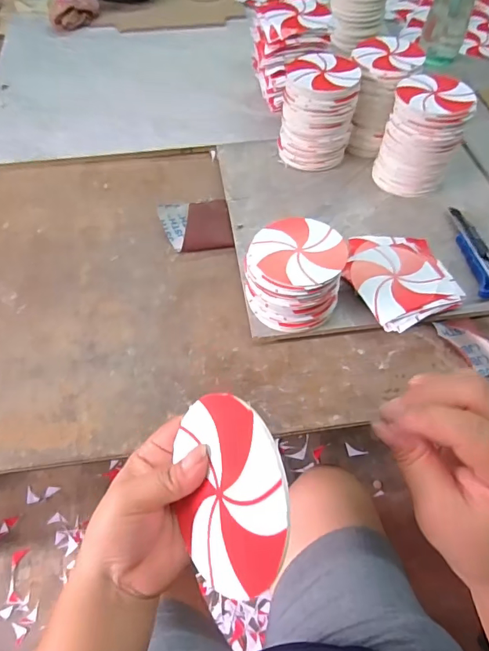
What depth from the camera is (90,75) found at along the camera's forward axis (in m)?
0.889

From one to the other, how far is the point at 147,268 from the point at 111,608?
44.8 cm

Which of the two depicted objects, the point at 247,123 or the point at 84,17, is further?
the point at 84,17

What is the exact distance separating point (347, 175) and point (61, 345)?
0.484 meters

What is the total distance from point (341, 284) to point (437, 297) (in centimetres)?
11.1

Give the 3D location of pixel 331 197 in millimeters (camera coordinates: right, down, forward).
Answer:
(129, -185, 674)

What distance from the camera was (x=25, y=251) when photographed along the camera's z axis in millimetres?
638

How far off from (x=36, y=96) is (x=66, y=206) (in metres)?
0.293

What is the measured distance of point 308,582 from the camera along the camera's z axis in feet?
1.545

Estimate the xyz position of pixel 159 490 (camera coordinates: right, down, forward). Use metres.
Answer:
(-0.045, 0.088, 0.229)

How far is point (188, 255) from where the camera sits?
628 millimetres

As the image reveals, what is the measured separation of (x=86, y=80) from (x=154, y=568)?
2.958ft

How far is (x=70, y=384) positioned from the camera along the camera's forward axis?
50.7 cm

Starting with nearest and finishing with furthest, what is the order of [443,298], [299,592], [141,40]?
[299,592], [443,298], [141,40]

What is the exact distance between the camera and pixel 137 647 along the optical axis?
0.241 metres

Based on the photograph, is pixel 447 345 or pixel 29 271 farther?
pixel 29 271

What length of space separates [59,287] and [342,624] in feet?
1.700

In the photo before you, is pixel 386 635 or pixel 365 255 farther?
pixel 365 255

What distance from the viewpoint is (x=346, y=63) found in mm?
663

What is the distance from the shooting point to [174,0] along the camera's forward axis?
1.063 meters

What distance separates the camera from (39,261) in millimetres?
623

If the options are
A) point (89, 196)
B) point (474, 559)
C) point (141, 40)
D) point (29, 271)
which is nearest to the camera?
point (474, 559)

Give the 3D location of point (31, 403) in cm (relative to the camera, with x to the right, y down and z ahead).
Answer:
(-23.7, 8.9, 49.2)
